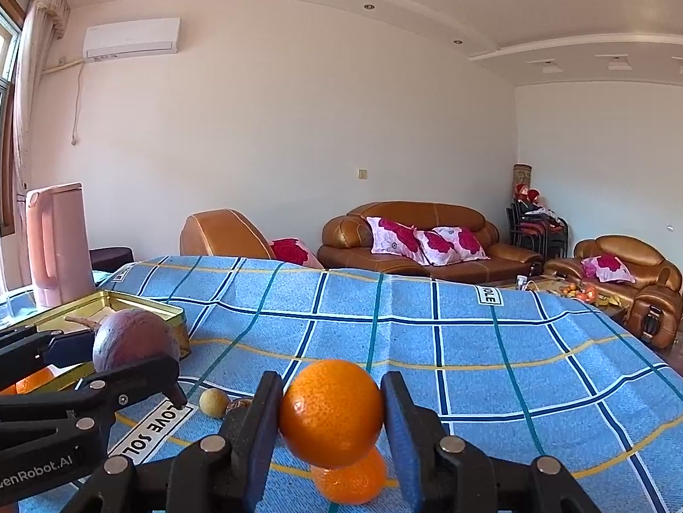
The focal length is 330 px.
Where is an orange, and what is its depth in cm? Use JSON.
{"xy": [332, 409], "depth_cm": 9.9}
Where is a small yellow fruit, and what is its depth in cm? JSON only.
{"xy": [212, 399], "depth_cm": 25.2}
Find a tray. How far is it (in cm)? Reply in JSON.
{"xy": [99, 304], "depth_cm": 41.2}
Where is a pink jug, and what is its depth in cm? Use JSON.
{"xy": [60, 263], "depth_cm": 44.0}
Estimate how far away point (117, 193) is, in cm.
209.4
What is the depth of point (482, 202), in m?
3.65
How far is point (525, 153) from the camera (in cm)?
363.9
